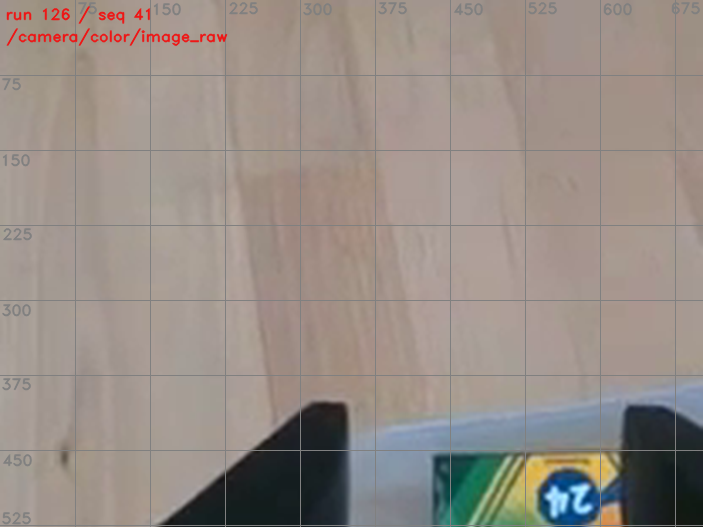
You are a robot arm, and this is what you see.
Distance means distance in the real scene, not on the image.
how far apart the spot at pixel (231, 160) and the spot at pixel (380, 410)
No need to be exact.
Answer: 4 in
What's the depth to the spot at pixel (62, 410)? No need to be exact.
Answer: 13 in
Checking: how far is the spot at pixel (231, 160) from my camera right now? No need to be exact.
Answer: 15 in
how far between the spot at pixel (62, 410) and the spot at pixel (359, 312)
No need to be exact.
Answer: 4 in
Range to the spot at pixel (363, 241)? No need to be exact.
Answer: 14 in
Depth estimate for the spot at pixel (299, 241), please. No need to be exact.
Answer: 14 in
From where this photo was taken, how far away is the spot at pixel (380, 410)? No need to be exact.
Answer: 13 in
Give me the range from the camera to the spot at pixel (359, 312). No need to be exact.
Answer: 14 in
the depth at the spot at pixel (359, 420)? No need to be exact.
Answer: 13 in
